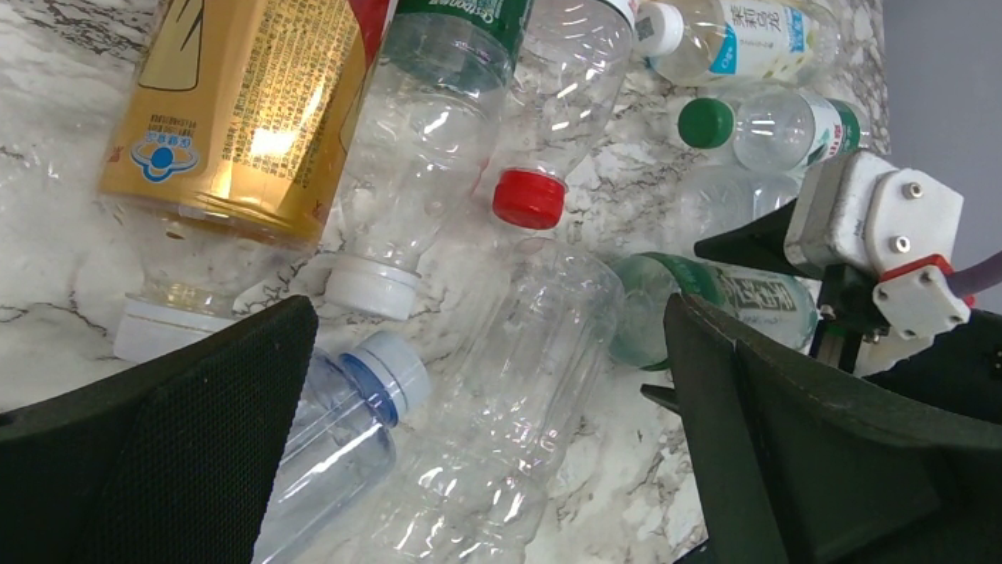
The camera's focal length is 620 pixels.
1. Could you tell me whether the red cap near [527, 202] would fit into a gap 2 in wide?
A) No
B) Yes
B
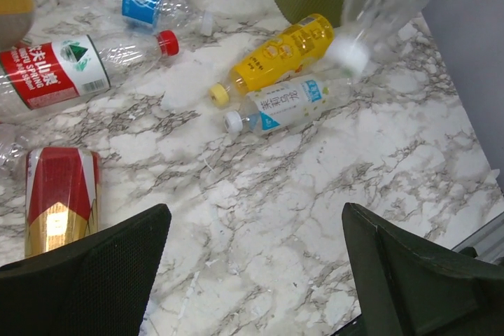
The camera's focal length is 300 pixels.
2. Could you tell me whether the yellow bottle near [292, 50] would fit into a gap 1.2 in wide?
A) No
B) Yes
A
